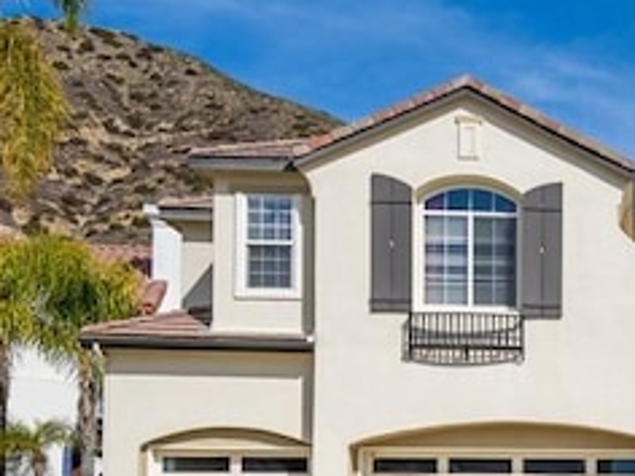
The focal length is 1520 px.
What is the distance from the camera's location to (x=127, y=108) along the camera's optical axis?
79060 mm

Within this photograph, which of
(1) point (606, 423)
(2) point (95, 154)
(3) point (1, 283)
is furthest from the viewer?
(2) point (95, 154)

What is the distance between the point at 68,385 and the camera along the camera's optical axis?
32006 millimetres

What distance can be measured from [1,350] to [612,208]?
12.7 metres

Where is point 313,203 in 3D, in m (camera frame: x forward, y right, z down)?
(24.56, -0.05, -0.56)

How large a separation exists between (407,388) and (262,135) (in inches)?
2023

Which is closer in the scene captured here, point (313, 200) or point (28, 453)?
point (313, 200)

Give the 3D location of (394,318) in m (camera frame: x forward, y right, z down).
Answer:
(23.94, 1.21, 1.27)

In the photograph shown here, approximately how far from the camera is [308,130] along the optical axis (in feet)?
250

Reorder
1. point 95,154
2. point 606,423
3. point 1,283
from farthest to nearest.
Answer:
point 95,154, point 1,283, point 606,423

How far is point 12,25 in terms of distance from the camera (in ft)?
73.2

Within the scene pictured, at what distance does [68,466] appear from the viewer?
32.9m

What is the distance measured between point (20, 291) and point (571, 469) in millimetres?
11494

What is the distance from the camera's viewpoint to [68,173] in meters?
69.7

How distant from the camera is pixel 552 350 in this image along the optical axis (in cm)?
2366

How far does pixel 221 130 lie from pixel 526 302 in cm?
5347

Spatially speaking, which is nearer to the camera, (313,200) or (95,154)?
(313,200)

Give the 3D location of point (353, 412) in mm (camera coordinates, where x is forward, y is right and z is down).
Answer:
(23872, 575, 2741)

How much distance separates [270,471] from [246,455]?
0.47 meters

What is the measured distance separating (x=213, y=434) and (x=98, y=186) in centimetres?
4527

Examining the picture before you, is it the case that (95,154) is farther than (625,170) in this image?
Yes

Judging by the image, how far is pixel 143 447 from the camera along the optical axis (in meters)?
24.3

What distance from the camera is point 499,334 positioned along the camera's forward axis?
933 inches
